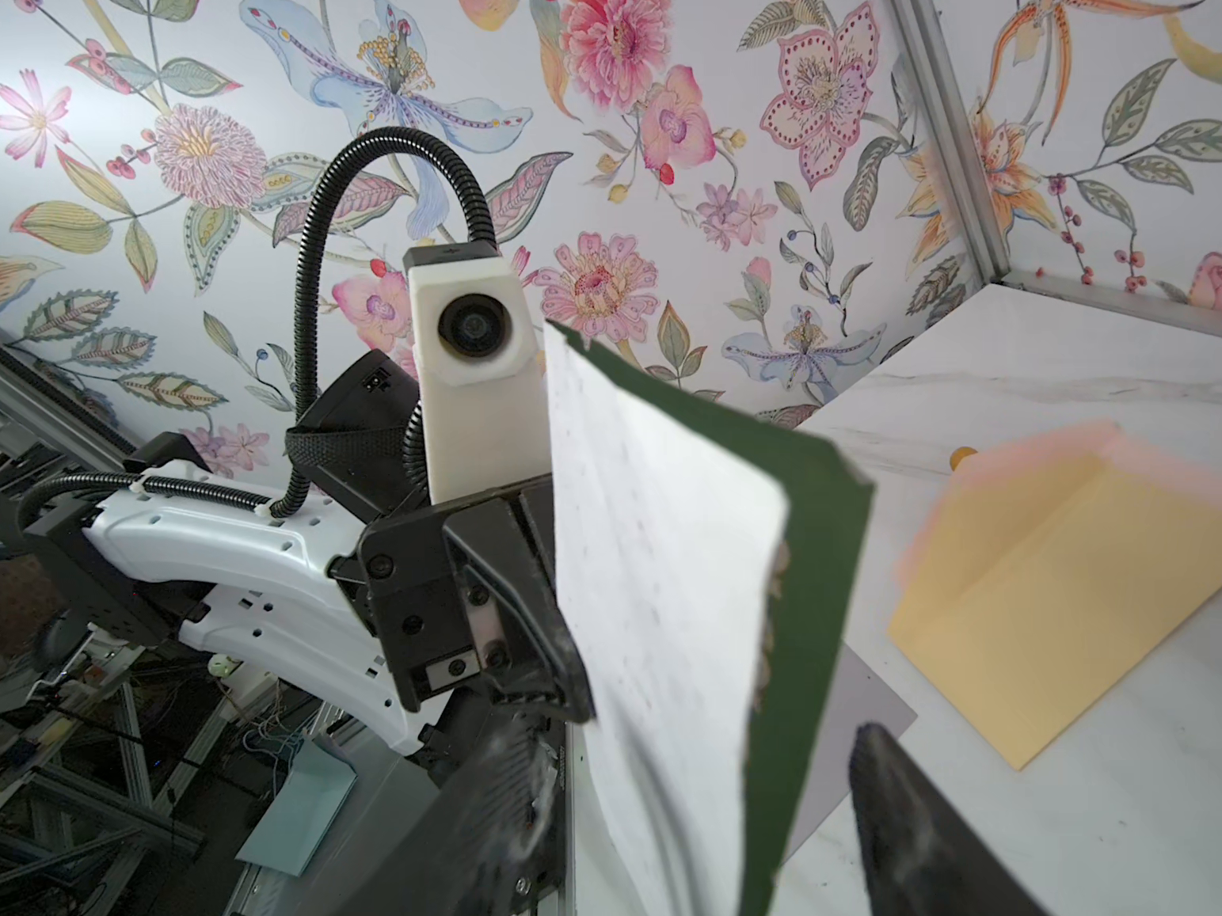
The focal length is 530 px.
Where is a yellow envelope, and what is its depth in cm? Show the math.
Position in the image: (1078, 592)
Edges: (925, 676), (1167, 457)
Span in the image = √((1167 - 925)² + (676 - 457)²) = 326 px
Physical span ≈ 24.7 cm
Depth = focal length · physical span / span in the image = 530 · 24.7 / 326 = 40.2 cm
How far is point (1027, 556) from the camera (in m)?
0.423
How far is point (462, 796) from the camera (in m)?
0.077
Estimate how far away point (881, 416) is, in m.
0.651
